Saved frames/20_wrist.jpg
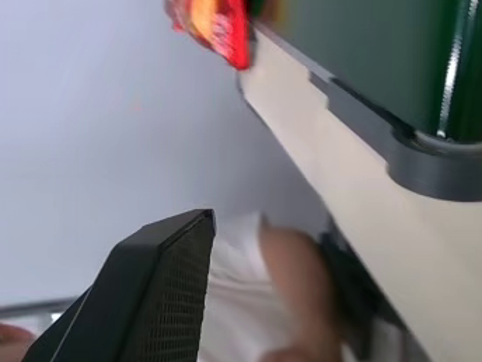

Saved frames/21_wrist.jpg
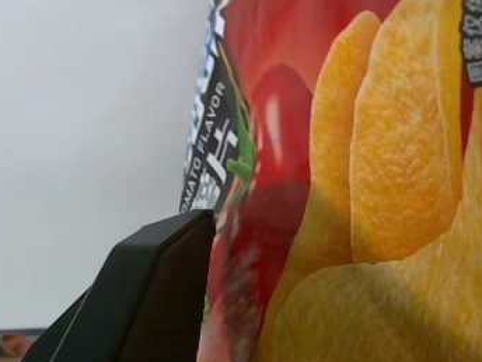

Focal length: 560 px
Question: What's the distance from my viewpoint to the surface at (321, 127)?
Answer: The estimated depth of the surface at (321, 127) from the camera is 3.4 in.

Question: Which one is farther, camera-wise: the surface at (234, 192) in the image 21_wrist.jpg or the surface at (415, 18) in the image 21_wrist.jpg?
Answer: Of the surface at (234, 192) in the image 21_wrist.jpg and the surface at (415, 18) in the image 21_wrist.jpg, the one farther from the camera is the surface at (234, 192) in the image 21_wrist.jpg.

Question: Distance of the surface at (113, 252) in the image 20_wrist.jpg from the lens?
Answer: Along the camera's viewing axis, the surface at (113, 252) in the image 20_wrist.jpg is 3.2 in out.

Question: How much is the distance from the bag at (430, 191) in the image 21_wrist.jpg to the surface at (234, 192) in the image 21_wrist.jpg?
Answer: Between the bag at (430, 191) in the image 21_wrist.jpg and the surface at (234, 192) in the image 21_wrist.jpg, the distance is 2.1 in.

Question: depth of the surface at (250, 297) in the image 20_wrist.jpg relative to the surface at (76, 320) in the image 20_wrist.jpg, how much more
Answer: The surface at (250, 297) in the image 20_wrist.jpg sits deeper in the scene than the surface at (76, 320) in the image 20_wrist.jpg, by 25.2 in.

